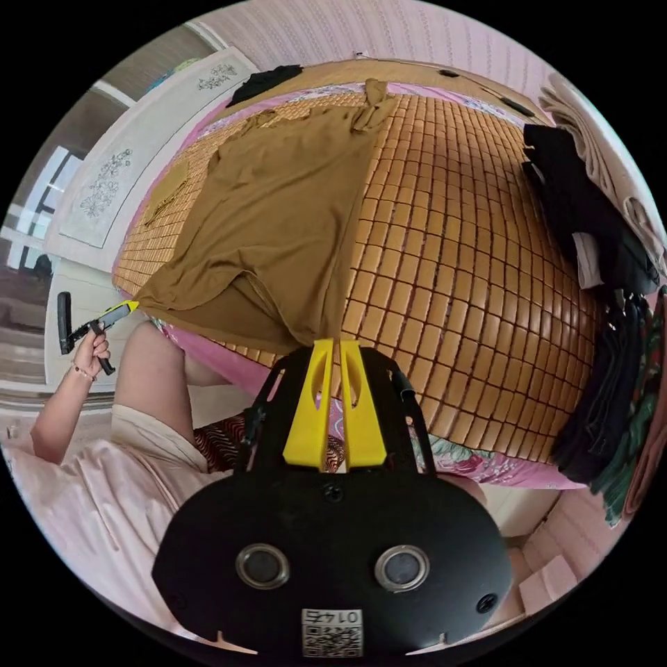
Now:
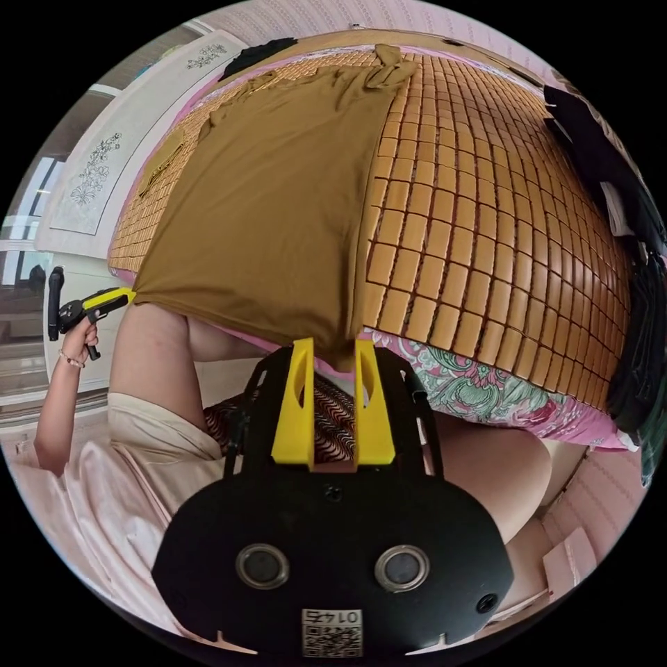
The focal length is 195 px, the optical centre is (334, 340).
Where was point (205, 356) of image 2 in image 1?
[199, 382]
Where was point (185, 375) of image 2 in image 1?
[181, 399]
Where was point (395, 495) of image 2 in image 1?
on the gripper
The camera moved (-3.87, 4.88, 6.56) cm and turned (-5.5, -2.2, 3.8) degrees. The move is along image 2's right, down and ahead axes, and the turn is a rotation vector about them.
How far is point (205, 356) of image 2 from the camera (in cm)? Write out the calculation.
Match in image 1: (199, 382)
Lens distortion: too large to triangulate
Depth ≈ 42.1 cm
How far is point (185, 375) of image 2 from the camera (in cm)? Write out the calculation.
Match in image 1: (181, 399)
Lens distortion: too large to triangulate
Depth ≈ 27.5 cm
